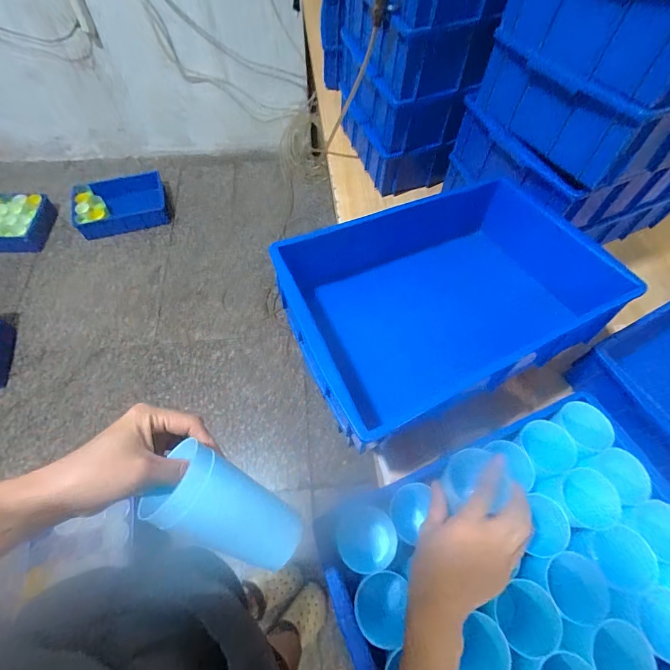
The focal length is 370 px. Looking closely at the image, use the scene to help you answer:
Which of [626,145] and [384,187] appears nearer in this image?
[626,145]

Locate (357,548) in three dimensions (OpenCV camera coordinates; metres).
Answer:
(0.030, 0.276, 0.472)

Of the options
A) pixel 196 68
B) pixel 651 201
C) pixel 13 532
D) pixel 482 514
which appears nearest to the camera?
pixel 13 532

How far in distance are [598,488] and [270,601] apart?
989mm

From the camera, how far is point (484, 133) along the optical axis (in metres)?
0.645

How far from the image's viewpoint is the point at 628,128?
0.459 meters

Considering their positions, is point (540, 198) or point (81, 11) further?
point (81, 11)

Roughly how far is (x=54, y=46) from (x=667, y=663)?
2517 millimetres

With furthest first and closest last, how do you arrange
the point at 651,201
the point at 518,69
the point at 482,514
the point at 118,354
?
1. the point at 118,354
2. the point at 651,201
3. the point at 518,69
4. the point at 482,514

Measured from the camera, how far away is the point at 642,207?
69.6 cm

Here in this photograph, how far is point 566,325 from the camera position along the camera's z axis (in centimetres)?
53.8

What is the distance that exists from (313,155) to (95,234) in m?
1.125

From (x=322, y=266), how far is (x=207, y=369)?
97.0 centimetres

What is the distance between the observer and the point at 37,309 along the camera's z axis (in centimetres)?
151.2

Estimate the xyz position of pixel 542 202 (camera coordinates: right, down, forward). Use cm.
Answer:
(32.6, -20.9, 57.5)

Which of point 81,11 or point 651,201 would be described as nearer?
point 651,201

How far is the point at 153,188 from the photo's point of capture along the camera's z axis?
5.871 feet

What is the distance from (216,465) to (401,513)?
0.882 feet

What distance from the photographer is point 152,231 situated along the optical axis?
1668 millimetres

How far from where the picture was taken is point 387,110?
2.266 feet

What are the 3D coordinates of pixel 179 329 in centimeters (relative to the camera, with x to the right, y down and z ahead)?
(-60.7, -2.1, 142.2)

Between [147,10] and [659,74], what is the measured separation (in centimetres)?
177.5

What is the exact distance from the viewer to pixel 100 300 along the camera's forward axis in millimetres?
1473
